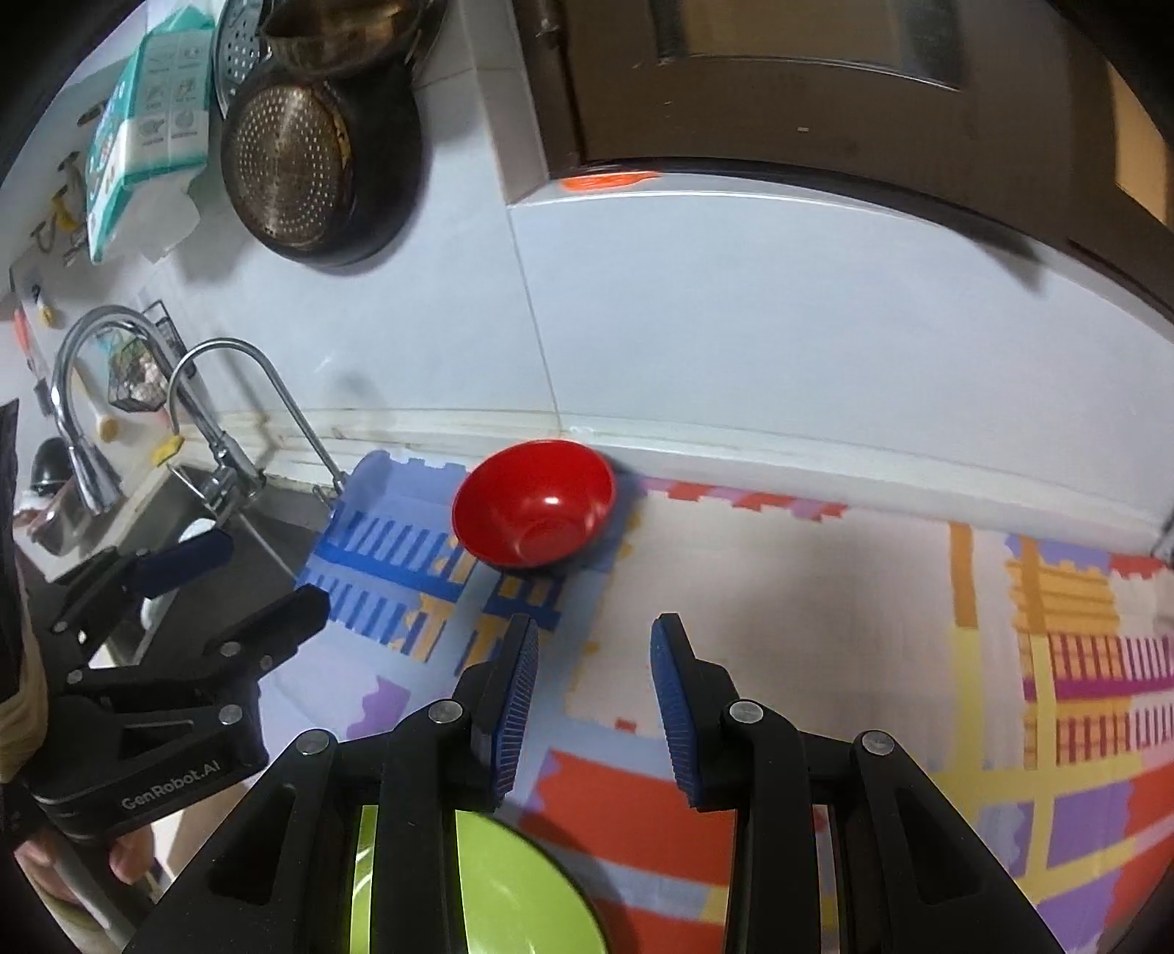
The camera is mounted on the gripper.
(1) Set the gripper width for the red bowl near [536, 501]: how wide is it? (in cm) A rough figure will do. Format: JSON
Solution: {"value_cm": 12}
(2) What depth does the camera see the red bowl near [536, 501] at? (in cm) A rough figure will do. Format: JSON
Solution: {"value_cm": 36}
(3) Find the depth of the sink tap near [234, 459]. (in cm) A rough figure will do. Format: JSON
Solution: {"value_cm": 48}
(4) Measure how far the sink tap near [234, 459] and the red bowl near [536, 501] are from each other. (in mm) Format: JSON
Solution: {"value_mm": 468}
